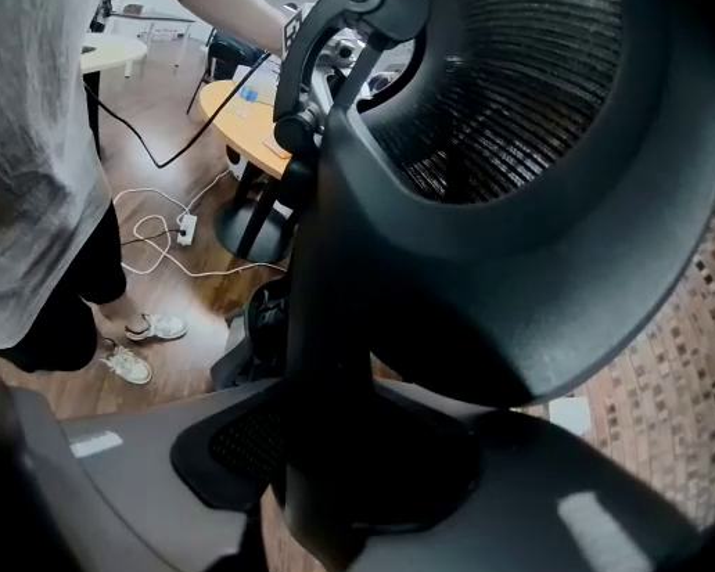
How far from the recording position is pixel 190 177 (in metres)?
1.05

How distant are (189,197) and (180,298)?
702 millimetres

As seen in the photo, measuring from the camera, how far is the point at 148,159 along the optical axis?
864 millimetres

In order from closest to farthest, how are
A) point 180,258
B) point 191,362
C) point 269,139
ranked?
point 269,139, point 191,362, point 180,258

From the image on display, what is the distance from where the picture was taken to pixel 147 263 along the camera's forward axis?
722mm

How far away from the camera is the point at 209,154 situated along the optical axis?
1.24 m

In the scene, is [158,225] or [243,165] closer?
[158,225]

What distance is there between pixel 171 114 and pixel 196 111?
28.8 cm

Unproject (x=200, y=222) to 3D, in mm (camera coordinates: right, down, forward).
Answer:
(-927, -381, 1001)

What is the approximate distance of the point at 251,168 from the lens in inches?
39.78

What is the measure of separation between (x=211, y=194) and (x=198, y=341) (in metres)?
0.98

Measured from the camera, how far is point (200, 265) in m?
0.92

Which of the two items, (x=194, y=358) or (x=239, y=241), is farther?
(x=239, y=241)

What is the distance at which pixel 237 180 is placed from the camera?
4.334ft

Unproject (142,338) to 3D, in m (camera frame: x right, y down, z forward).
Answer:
(-0.902, 0.240, 0.602)

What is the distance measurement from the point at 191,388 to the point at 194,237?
805 mm

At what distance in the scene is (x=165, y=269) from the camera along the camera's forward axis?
780mm

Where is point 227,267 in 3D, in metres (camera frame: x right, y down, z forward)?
(-0.715, -0.098, 1.020)

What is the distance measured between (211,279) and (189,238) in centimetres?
26.0

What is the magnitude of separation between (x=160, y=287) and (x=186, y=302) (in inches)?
6.05

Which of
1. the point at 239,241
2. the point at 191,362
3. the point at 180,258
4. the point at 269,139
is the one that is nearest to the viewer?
the point at 269,139

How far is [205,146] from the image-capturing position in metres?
1.24
